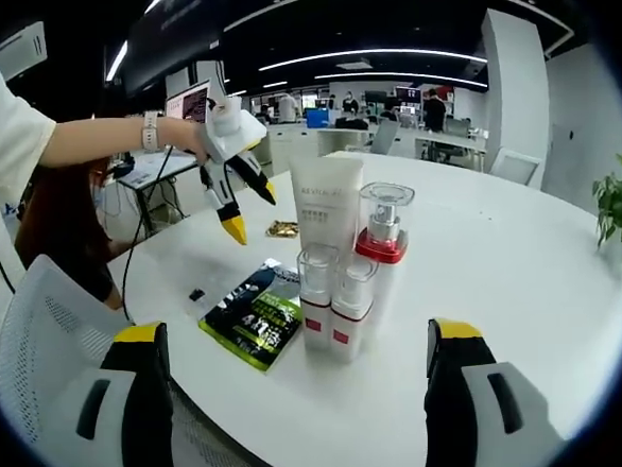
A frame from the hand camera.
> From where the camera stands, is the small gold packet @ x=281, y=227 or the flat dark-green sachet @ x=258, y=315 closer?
flat dark-green sachet
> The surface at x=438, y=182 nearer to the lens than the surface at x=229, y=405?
no
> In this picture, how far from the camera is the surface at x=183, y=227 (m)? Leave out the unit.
0.483
